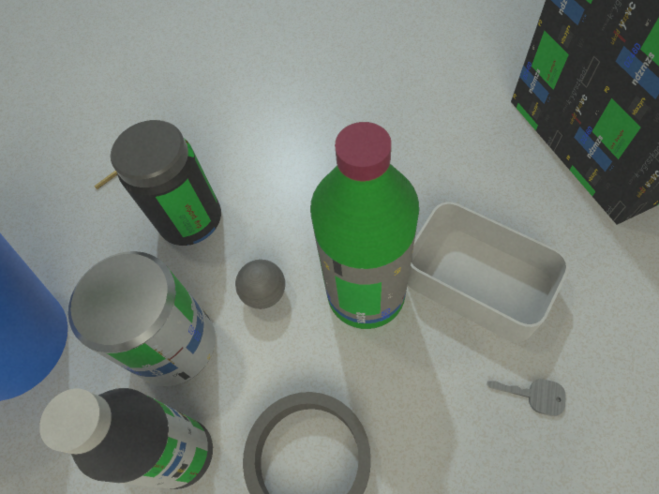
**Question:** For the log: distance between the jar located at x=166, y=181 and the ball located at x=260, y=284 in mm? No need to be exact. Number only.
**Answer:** 110

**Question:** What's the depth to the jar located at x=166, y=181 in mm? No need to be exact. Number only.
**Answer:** 399

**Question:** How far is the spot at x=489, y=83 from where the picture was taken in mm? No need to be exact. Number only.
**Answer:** 552

